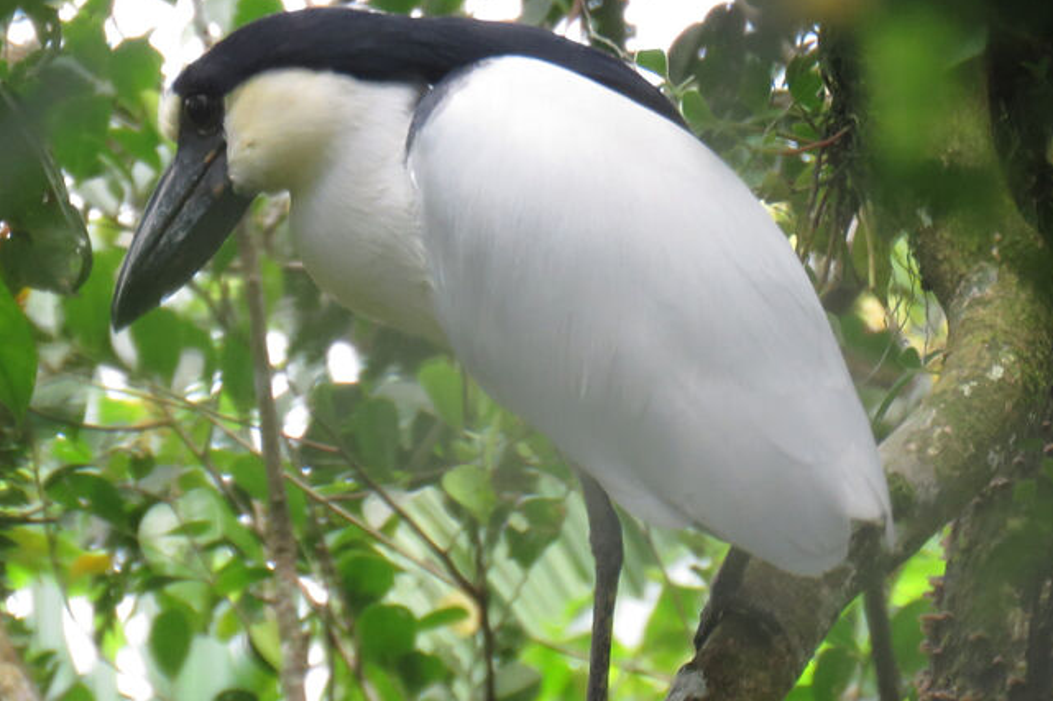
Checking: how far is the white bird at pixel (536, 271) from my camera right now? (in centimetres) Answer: Approximately 85 centimetres.
